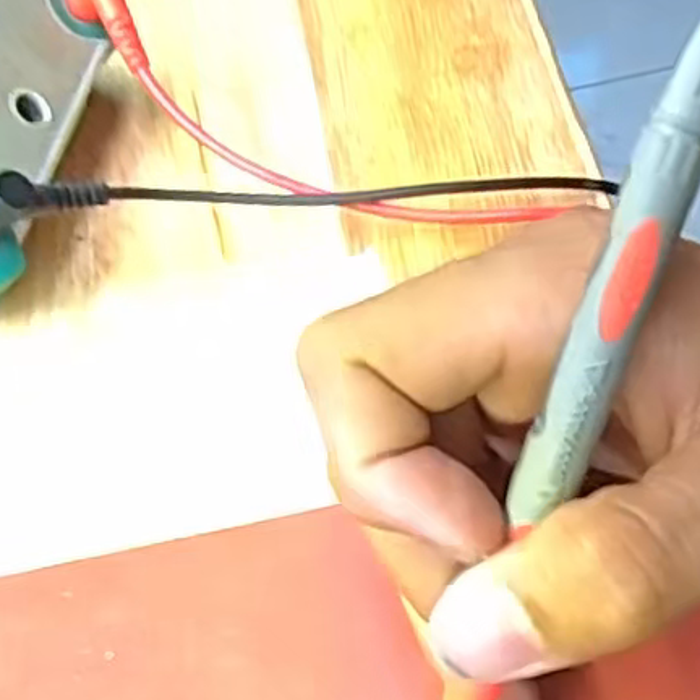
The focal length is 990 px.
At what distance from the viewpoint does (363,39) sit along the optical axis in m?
0.32

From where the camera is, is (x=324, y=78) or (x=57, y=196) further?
(x=324, y=78)

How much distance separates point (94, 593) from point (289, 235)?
0.366 feet

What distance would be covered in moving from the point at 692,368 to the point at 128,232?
18.0 cm

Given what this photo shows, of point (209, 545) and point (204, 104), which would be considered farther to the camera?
point (204, 104)

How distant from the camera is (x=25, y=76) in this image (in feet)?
0.90

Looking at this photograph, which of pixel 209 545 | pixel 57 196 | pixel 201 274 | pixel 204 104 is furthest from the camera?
pixel 204 104

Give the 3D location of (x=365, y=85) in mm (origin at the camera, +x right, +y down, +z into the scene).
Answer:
(5, -80, 307)

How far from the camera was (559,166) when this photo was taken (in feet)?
0.92

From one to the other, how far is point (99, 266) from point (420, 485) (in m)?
0.16

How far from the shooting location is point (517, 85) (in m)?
0.30

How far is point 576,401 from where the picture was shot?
0.476ft

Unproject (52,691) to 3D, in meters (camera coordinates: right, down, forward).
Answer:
(-0.063, 0.072, 0.210)

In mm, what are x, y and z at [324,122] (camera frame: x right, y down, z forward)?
(-7, -68, 301)

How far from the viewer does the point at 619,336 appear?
140mm

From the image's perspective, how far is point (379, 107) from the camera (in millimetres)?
299

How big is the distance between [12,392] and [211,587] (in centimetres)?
8.9

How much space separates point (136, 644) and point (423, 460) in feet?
0.31

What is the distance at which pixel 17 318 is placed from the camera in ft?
0.92

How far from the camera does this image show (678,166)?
0.431 feet

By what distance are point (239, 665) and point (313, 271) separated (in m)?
0.11

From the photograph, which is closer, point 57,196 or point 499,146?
point 57,196

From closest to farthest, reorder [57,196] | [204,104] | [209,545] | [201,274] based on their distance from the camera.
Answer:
[209,545], [57,196], [201,274], [204,104]
